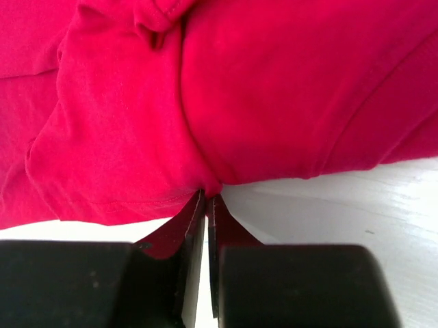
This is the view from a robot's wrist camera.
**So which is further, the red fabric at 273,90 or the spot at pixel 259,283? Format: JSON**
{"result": "red fabric at 273,90"}

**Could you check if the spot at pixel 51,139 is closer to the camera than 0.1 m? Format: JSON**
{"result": false}

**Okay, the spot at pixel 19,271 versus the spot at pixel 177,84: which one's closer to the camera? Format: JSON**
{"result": "spot at pixel 19,271"}

